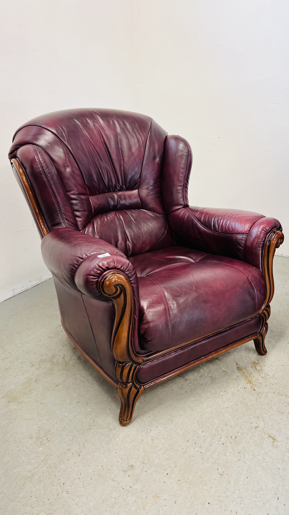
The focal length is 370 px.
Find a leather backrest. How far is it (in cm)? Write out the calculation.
Location: (97, 175)
Endpoints: (27, 122), (172, 243)
Span in pixels = √((172 − 27)² + (243 − 122)²) = 189 px
Physical span ≈ 88.2 cm
Distance = focal length × physical span / span in pixels = 370 × 88.2 / 189 = 172.7 cm
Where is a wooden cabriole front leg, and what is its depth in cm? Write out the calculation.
Location: (124, 341)
Endpoints: (114, 270), (128, 423)
Span in pixels = √((128 − 114)² + (423 − 270)²) = 154 px
Physical span ≈ 50.2 cm
Distance = focal length × physical span / span in pixels = 370 × 50.2 / 154 = 120.6 cm
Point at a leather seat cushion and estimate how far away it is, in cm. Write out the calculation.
Location: (193, 295)
Endpoints: (140, 304), (264, 284)
Span in pixels = √((264 − 140)² + (304 − 284)²) = 126 px
Physical span ≈ 46.5 cm
Distance = focal length × physical span / span in pixels = 370 × 46.5 / 126 = 136.5 cm
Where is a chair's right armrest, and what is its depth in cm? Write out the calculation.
Location: (98, 280)
Endpoints: (59, 228), (141, 351)
Span in pixels = √((141 − 59)² + (351 − 228)²) = 148 px
Physical span ≈ 46.8 cm
Distance = focal length × physical span / span in pixels = 370 × 46.8 / 148 = 117.0 cm
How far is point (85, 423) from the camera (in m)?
1.363
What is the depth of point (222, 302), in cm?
137.6
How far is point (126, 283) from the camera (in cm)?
114.6
